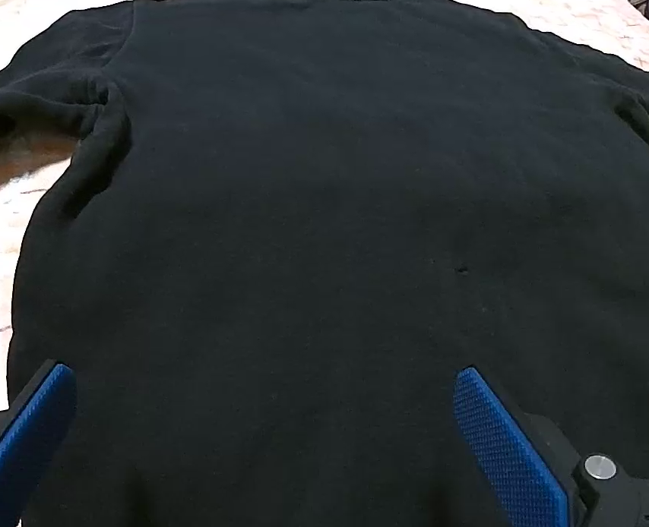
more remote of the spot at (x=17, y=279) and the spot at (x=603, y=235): spot at (x=603, y=235)
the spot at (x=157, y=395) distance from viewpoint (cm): 15.0
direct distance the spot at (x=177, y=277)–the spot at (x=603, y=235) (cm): 21.4
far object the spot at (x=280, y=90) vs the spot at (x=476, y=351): spot at (x=280, y=90)
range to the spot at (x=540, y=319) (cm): 18.8
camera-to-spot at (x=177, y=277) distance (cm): 17.3
